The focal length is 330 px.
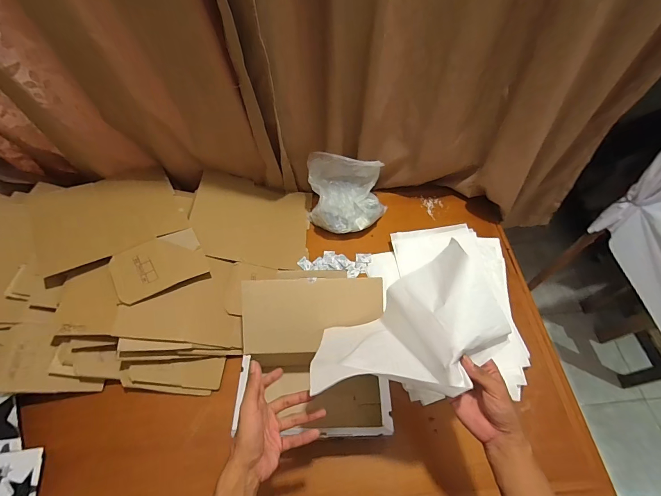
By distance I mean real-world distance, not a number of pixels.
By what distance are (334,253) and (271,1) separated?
54.6 cm

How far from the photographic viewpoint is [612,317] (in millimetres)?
1460

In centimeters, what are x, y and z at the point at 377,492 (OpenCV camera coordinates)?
(9.0, 47.0, 61.9)

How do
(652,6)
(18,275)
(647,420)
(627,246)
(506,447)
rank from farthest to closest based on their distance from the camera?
1. (647,420)
2. (627,246)
3. (18,275)
4. (652,6)
5. (506,447)

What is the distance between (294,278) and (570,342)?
1.546 metres

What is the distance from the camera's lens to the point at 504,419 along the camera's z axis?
1.377ft

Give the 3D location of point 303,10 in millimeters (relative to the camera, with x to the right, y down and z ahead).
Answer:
(-47, -409, 573)

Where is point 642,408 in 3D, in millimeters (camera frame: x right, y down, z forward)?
(1354, 698, 1395)

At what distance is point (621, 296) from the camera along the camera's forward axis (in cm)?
142.0

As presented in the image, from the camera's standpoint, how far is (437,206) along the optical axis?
3.180 ft

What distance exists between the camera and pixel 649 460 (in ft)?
4.279

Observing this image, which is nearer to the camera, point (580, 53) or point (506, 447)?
point (506, 447)

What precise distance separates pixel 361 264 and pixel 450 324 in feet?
1.424

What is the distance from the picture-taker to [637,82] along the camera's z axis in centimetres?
68.2

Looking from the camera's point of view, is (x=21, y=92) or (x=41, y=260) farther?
(x=41, y=260)

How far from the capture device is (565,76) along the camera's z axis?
0.578m

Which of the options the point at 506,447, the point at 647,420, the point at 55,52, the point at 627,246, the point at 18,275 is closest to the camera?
the point at 506,447

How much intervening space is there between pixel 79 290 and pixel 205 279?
26.2 cm

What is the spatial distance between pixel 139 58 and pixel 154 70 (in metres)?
0.029

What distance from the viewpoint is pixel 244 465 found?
0.385 meters

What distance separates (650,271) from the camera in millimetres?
822

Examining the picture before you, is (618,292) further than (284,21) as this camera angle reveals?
Yes

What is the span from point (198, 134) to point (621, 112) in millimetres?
973
